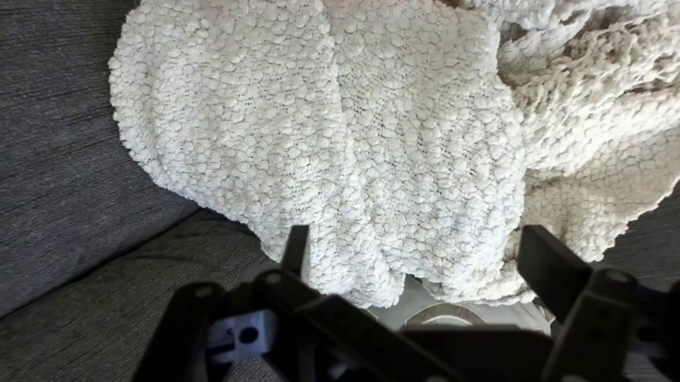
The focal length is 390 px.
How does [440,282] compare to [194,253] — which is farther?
[194,253]

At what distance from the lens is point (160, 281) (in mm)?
438

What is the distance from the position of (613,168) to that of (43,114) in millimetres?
577

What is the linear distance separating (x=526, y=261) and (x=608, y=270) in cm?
3.7

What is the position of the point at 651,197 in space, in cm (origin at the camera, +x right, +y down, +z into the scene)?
(31.8, 0.5, 40.0)

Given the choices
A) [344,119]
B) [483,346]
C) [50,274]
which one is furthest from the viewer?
[50,274]

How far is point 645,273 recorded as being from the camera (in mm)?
500

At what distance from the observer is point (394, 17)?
0.31 m

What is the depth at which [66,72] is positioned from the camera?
1.221ft

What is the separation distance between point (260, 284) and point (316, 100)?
0.22 metres

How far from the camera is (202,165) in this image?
0.37 meters

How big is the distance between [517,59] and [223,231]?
0.39m

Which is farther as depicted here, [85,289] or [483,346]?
[85,289]

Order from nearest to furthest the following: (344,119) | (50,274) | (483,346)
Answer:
(483,346) → (344,119) → (50,274)

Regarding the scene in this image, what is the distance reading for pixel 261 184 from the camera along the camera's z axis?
339mm

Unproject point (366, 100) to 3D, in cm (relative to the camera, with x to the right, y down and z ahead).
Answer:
(2.1, -7.4, 31.3)

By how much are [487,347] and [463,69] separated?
0.24m

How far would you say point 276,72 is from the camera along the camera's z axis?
1.050 feet

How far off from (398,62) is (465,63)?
0.165 feet

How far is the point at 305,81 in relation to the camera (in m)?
0.31

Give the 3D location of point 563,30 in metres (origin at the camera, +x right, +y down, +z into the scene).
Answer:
(0.196, -0.143, 0.344)

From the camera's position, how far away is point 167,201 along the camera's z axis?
0.47 metres
